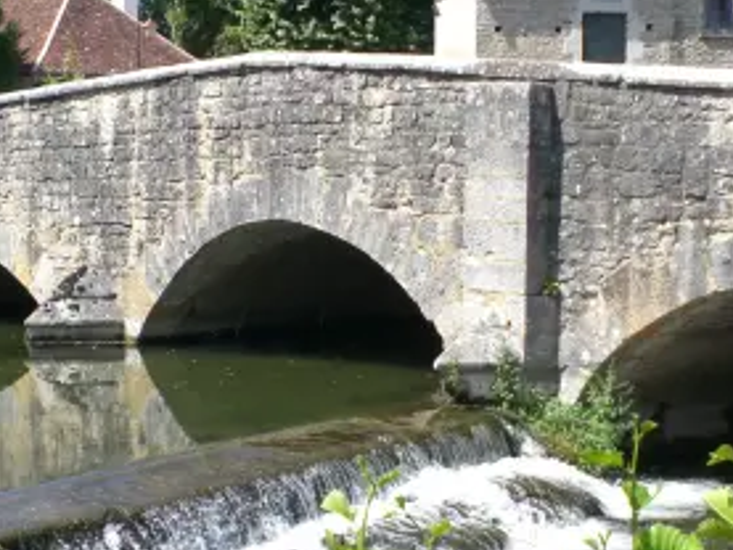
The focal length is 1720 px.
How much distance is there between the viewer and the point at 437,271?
11692 mm

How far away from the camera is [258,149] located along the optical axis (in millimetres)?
12738

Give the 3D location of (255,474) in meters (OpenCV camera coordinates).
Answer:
(-0.58, 1.04, 8.90)

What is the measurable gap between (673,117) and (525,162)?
102 centimetres

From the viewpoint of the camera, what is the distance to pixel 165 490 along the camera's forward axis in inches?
335

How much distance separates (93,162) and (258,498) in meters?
6.09

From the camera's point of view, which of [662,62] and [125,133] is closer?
[125,133]

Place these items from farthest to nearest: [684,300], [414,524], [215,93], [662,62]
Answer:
[662,62] → [215,93] → [684,300] → [414,524]

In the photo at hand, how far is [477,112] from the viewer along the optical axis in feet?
36.8

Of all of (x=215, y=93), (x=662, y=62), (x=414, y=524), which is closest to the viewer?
(x=414, y=524)

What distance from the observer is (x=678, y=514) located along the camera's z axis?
9.69 m

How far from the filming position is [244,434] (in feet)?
35.1

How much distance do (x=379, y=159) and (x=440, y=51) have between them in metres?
16.4

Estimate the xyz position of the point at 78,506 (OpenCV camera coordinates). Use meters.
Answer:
(-1.37, 1.10, 8.09)

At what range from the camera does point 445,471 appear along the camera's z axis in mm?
9867

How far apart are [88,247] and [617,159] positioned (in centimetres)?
538

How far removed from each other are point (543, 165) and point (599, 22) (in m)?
17.7

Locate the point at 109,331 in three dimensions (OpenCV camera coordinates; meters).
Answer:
(-2.15, 0.47, 14.33)

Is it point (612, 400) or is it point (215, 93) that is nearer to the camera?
point (612, 400)

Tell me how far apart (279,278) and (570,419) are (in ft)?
16.7

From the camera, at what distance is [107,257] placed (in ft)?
47.1

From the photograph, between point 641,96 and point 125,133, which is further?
point 125,133

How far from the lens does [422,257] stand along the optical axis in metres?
11.8
